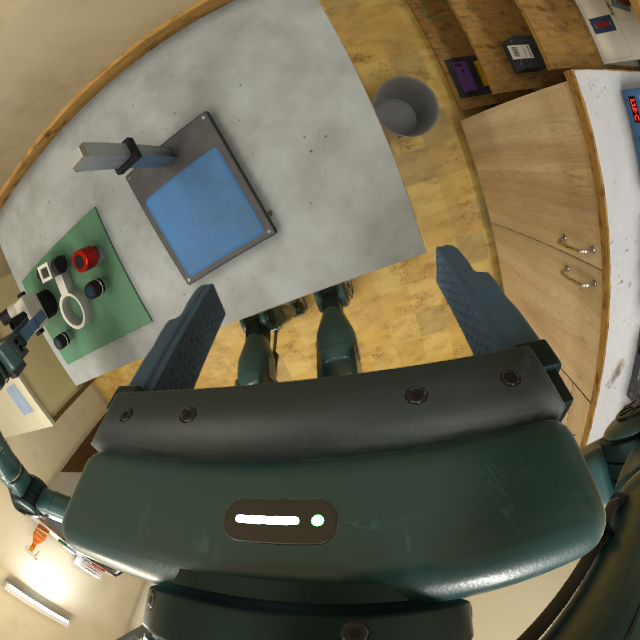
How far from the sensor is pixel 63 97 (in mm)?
926

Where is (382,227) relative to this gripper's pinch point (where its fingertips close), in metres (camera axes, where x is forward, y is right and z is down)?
(0.346, 0.102, -0.135)

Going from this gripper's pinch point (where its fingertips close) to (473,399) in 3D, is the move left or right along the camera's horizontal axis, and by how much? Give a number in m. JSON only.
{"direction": "right", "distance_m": 0.028}

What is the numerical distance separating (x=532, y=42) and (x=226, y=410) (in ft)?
4.070

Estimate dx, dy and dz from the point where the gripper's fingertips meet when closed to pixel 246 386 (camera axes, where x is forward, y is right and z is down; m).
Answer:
(-0.081, -0.019, 0.035)

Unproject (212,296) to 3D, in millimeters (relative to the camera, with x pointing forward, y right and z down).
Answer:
(151, -54, -12)

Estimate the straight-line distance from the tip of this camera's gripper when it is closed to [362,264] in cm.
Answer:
39.1

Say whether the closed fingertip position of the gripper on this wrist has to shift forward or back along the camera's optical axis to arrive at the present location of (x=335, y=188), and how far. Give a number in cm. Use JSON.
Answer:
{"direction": "forward", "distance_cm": 32.4}

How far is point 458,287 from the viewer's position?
11.2 cm

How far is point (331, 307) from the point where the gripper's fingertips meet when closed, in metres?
0.764

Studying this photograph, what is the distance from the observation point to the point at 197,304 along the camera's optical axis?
138 millimetres

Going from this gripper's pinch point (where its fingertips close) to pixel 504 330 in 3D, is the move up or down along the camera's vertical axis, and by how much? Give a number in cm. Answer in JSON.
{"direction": "down", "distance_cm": 2.2}

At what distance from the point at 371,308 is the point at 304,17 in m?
1.302

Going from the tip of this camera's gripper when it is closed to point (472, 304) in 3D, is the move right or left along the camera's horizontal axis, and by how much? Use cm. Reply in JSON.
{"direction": "right", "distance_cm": 5.1}

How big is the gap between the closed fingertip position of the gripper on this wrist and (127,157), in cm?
36.7

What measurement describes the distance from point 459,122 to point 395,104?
30.2 cm

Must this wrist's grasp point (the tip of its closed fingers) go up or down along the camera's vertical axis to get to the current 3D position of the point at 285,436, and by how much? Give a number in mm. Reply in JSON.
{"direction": "down", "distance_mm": 41}

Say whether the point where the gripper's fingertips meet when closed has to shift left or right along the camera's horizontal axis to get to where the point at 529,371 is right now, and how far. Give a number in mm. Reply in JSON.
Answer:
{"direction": "right", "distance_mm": 43}

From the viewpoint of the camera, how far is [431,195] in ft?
4.181

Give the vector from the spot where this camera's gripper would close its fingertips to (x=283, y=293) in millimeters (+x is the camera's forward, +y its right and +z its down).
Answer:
(410, -68, -29)
